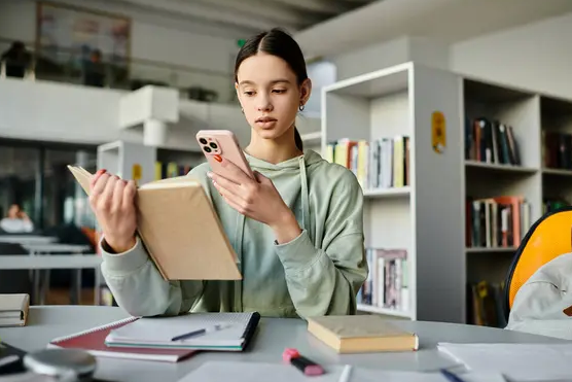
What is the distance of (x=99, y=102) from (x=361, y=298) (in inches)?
203

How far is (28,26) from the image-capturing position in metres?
7.74

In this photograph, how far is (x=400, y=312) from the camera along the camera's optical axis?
9.25 feet

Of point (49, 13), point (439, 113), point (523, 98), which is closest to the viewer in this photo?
point (439, 113)

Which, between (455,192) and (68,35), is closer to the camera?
(455,192)

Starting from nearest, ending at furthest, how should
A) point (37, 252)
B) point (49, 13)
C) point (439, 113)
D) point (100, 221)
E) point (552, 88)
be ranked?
point (100, 221), point (439, 113), point (37, 252), point (552, 88), point (49, 13)

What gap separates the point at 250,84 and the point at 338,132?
7.38 ft

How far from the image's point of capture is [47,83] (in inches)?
266

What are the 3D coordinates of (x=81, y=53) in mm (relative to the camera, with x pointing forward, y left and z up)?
(7389, 2730, 1842)

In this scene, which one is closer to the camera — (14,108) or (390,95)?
(390,95)

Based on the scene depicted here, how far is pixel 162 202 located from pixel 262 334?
276mm

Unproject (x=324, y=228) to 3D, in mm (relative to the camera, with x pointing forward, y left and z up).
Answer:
(1190, -84, -80)

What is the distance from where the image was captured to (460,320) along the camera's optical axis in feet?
9.78

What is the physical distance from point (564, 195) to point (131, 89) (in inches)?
218

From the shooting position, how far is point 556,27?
628 centimetres

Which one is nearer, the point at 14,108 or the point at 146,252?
the point at 146,252

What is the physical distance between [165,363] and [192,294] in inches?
16.3

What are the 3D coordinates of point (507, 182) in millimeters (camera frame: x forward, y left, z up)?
(3587, -1452, 54)

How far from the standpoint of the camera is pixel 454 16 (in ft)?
21.6

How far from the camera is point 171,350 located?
30.4 inches

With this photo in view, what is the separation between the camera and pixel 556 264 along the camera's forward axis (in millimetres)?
1364

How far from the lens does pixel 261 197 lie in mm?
916

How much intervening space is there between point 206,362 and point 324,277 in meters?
0.33
